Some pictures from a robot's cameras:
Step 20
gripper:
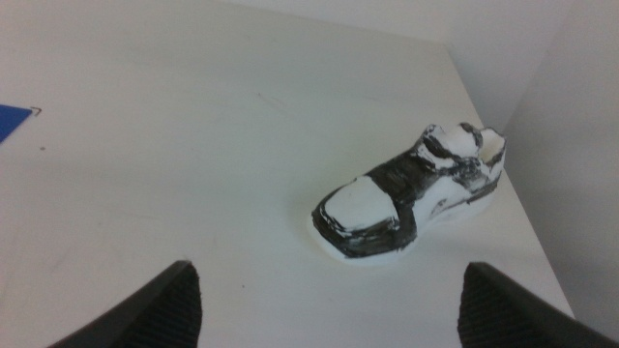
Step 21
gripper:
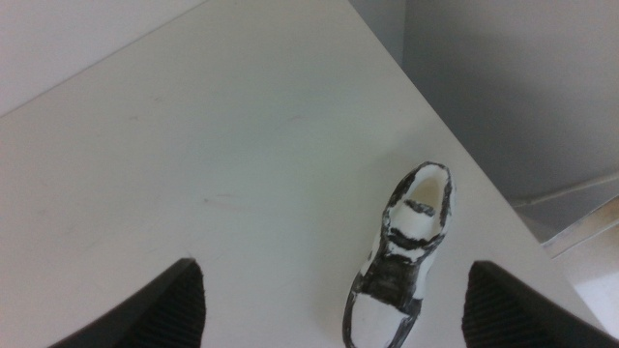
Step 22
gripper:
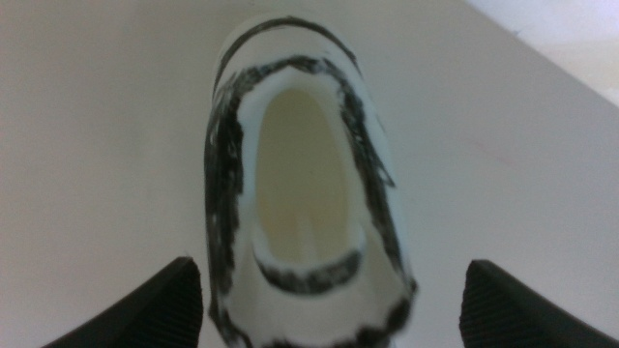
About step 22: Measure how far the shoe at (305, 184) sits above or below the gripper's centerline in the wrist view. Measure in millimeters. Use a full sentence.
Measured in the wrist cam image, the shoe at (305, 184)'s vertical distance from the end effector's aim line is 14 millimetres up.
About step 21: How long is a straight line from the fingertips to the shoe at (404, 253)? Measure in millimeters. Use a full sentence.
Measured from the fingertips, the shoe at (404, 253) is 215 millimetres away.
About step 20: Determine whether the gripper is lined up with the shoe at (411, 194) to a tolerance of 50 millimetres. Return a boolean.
false
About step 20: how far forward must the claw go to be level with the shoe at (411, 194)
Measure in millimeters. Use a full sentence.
The shoe at (411, 194) lies ahead of the gripper tips, along the gripper axis, by 158 millimetres.
